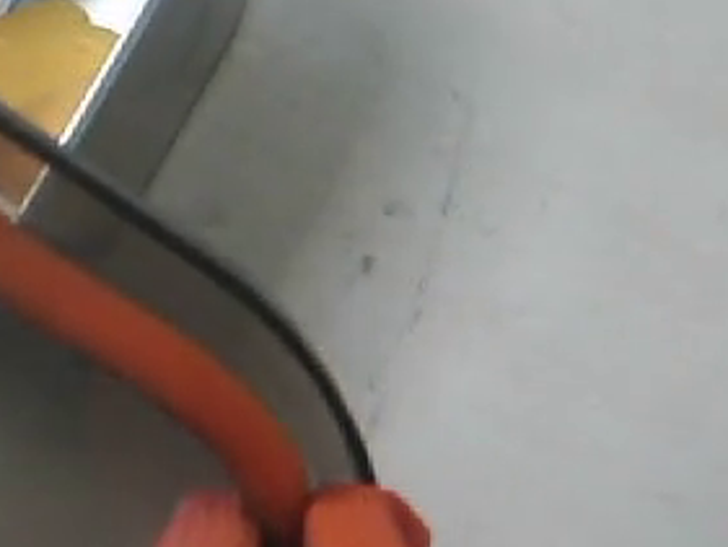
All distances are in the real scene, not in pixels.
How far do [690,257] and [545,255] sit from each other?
3.1 centimetres

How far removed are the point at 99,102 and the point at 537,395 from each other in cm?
11.4

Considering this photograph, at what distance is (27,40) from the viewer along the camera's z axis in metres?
0.32

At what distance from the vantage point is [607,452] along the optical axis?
0.28m

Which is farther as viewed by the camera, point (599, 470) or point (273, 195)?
point (273, 195)

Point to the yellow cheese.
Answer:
(19, 63)

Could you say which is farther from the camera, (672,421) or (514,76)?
(514,76)

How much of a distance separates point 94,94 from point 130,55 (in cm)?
1.2

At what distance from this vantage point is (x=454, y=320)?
291 millimetres

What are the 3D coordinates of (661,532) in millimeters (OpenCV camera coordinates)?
(61, 54, 271)

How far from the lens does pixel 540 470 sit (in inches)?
11.00

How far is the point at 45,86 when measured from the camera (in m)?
0.31

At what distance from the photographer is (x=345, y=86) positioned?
311mm

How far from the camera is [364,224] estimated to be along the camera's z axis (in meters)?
0.30

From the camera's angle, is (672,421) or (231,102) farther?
(231,102)

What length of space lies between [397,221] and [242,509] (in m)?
0.20

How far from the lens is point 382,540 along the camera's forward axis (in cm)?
10.3

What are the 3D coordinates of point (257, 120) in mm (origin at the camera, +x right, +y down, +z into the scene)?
(-26, -38, 315)
